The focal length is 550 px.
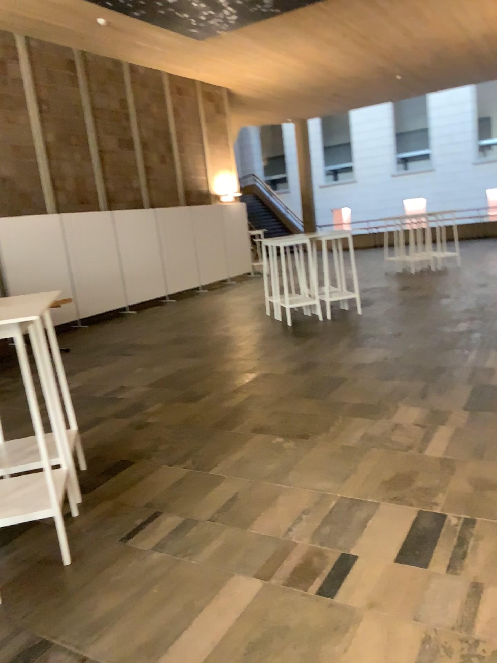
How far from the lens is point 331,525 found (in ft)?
8.48

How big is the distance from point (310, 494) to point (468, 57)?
9.84 ft

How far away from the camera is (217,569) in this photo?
7.77 feet

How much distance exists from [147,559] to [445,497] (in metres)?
1.46

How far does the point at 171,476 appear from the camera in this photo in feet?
10.8

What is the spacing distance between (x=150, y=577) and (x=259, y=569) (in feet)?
1.55

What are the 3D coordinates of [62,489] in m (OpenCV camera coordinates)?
(-0.98, 0.88, 2.91)

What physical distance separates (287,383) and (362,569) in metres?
2.61

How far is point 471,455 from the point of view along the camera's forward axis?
3.08 meters

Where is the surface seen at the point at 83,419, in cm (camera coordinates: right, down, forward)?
(-131, 76, 439)

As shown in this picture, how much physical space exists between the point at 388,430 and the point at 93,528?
6.24ft

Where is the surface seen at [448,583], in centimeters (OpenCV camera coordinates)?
(77, 99, 211)

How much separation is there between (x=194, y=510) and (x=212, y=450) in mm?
735

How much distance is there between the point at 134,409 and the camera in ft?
14.9

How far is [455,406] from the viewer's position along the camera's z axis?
381 cm

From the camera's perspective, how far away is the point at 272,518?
8.91 ft

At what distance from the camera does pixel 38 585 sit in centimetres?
240

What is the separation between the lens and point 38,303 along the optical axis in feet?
9.22
